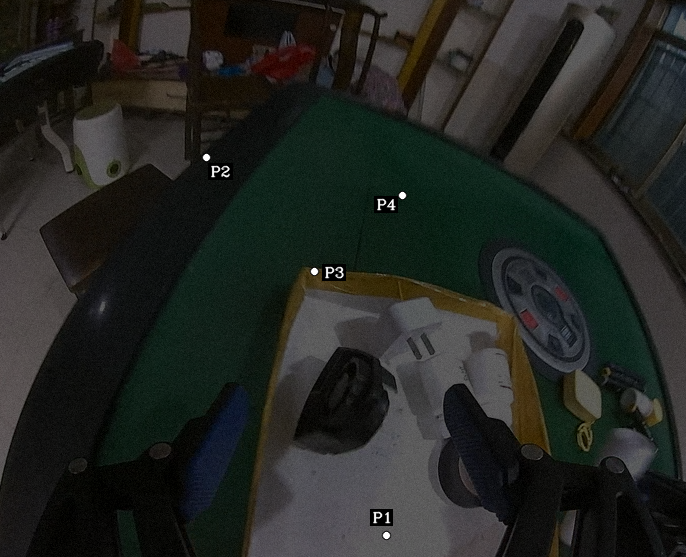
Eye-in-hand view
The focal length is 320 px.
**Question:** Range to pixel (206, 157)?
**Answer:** 31.8 cm

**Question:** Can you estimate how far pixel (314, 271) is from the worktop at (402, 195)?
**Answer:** 21.9 cm

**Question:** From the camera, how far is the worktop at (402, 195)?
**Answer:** 38.6 cm

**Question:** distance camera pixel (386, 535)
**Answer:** 14.1 cm

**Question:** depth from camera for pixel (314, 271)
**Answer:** 21.6 cm

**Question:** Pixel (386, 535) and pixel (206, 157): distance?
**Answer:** 38.8 cm

